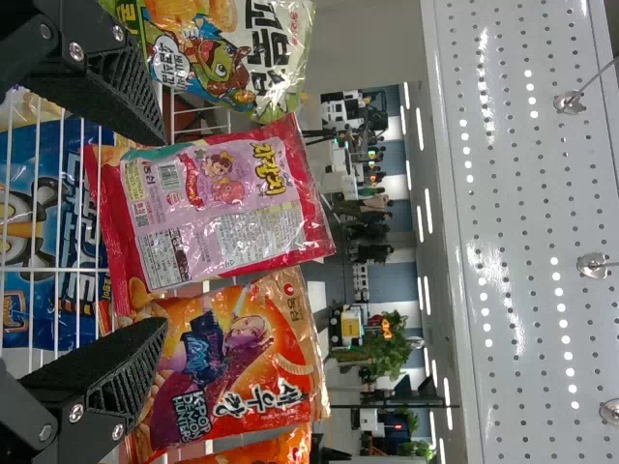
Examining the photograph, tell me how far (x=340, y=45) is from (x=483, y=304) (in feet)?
6.795

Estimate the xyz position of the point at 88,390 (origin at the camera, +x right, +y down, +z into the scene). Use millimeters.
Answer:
(-66, 47, 111)

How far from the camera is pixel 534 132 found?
41.2cm

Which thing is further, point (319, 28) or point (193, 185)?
point (319, 28)

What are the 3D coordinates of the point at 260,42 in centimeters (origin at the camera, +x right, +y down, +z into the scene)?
(-6.1, -21.6, 43.5)

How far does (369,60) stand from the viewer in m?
2.252

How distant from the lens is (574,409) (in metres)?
0.361

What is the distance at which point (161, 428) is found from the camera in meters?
0.367

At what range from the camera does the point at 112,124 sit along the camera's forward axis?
5.38 inches

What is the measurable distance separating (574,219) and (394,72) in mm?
2204

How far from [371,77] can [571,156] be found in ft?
7.235

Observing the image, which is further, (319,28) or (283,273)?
(319,28)

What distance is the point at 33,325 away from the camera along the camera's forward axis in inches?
15.15

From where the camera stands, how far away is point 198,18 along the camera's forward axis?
0.399 metres

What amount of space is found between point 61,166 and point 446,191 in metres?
0.432

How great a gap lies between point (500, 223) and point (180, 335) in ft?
1.161

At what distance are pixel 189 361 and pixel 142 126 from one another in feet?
0.987

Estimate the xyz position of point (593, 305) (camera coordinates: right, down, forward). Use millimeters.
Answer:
(282, 77, 382)

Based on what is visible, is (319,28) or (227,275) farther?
(319,28)

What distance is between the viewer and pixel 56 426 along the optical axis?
0.092 metres

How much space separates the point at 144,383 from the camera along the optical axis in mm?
141
